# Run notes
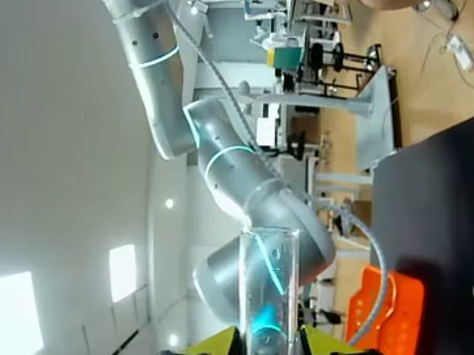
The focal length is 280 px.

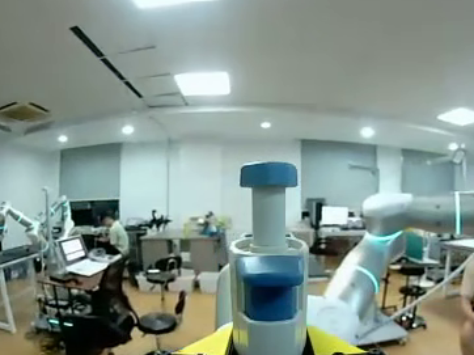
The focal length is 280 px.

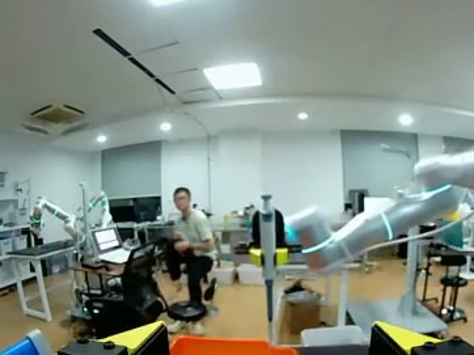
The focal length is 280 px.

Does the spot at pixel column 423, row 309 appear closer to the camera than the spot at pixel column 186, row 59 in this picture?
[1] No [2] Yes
[2]
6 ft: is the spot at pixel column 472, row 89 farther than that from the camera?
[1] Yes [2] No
[1]
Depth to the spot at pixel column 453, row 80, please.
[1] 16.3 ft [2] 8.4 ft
[2]
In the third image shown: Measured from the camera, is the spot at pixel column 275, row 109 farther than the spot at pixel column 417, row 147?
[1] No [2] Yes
[1]
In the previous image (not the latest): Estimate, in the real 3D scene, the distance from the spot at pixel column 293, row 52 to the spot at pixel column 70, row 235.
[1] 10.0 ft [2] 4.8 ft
[1]
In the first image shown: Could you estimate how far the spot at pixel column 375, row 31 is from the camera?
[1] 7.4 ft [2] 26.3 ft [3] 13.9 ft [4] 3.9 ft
[1]
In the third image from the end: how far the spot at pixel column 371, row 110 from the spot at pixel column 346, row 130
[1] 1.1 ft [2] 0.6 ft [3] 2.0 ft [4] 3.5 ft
[4]
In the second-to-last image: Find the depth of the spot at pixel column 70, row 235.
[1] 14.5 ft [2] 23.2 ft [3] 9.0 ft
[3]
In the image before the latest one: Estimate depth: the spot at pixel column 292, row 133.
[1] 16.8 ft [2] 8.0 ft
[1]
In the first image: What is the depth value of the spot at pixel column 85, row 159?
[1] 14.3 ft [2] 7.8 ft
[2]
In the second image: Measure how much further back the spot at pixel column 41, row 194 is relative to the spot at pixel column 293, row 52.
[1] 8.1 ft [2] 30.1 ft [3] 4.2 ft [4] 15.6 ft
[1]
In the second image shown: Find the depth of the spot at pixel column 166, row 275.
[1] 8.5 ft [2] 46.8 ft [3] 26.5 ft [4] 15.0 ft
[1]
